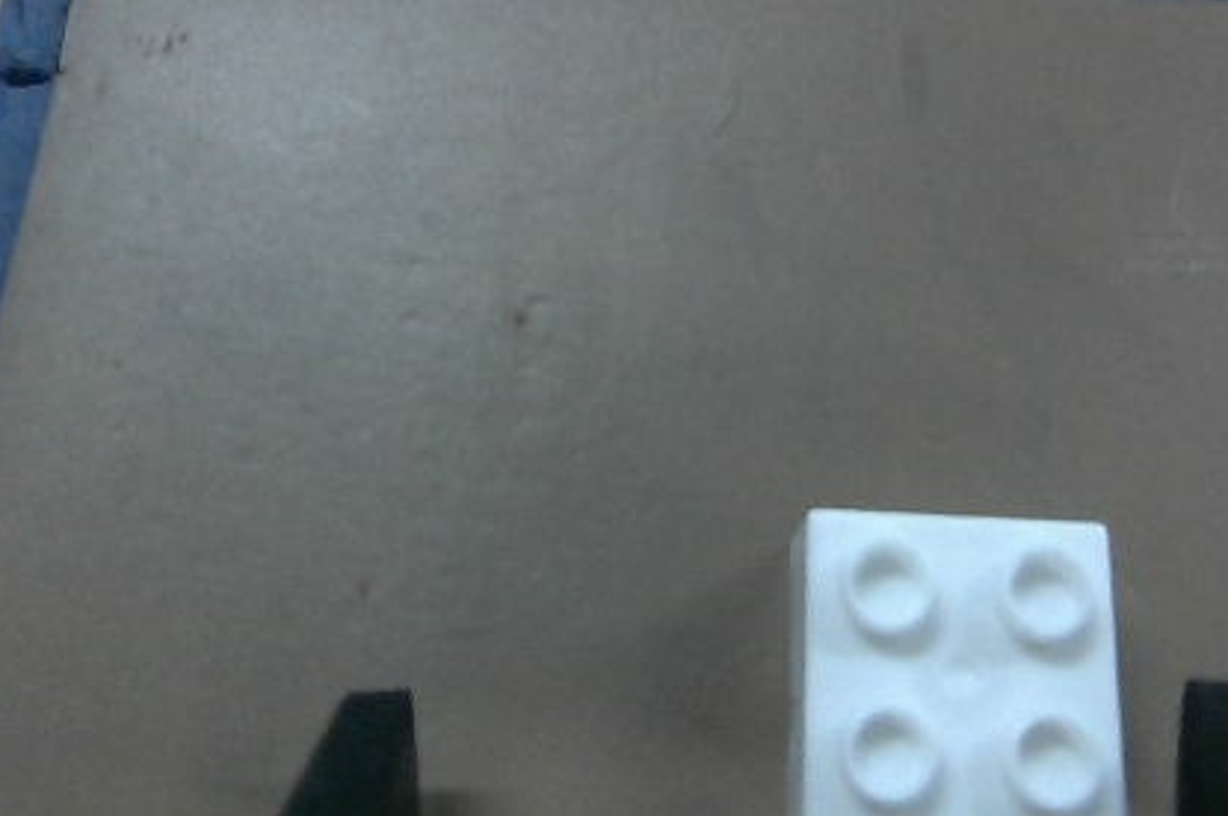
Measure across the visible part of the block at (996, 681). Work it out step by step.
Actual size ≈ 3.2 cm
Edge pixels: (794, 672), (1116, 687)
Size in pixels = sqrt((1116 - 794)^2 + (687 - 672)^2) = 322 px
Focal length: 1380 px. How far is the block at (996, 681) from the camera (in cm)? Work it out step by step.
Depth = focal length * actual size / size in pixels = 1380 * 3.2 / 322 = 13.7 cm
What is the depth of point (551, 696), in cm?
15.7
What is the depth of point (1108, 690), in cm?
13.8
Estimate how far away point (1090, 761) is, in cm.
13.4
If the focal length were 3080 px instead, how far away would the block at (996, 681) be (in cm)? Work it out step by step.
Depth = focal length * actual size / size in pixels = 3080 * 3.2 / 322 = 30.6 cm
